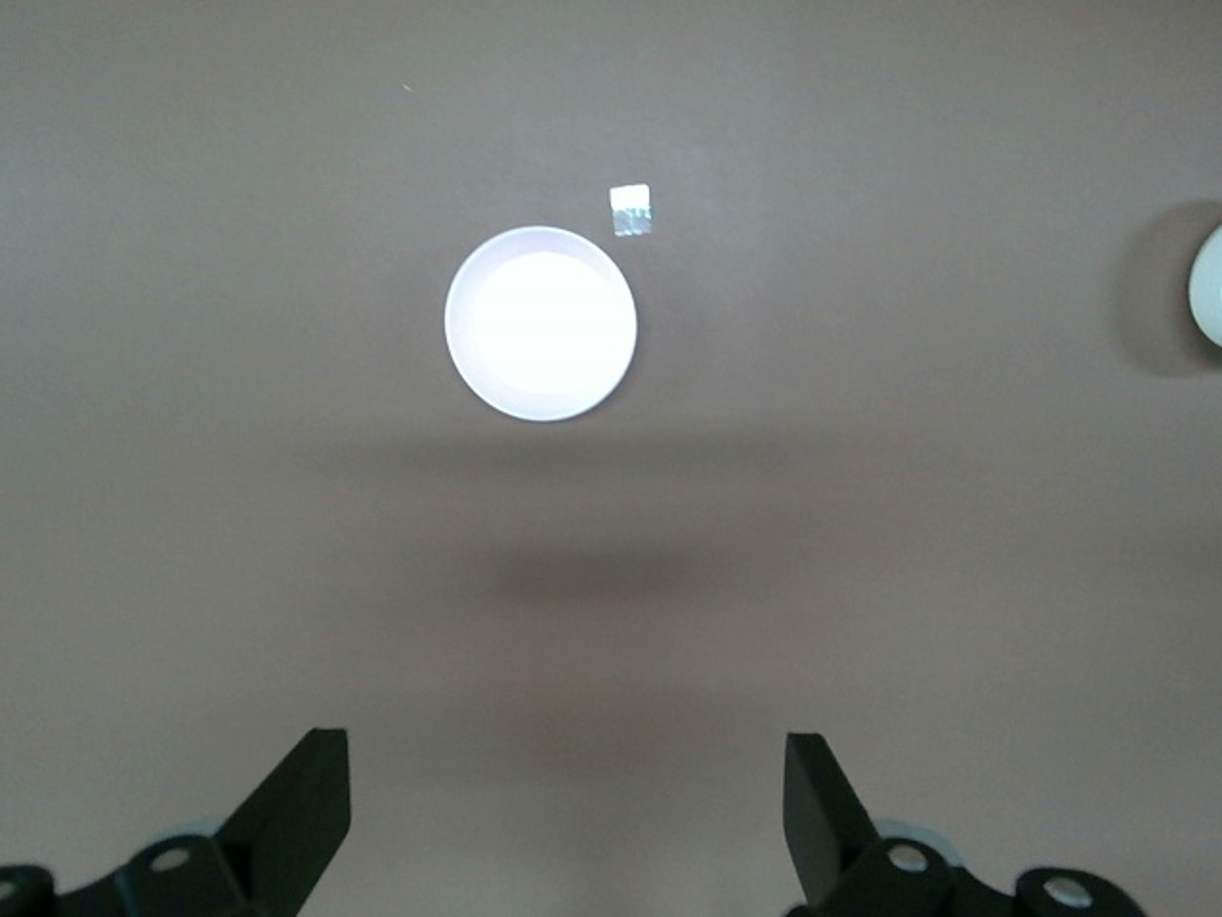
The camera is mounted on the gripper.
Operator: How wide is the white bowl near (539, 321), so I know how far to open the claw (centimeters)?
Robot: 13.0 cm.
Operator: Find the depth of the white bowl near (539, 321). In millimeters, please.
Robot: 504 mm.
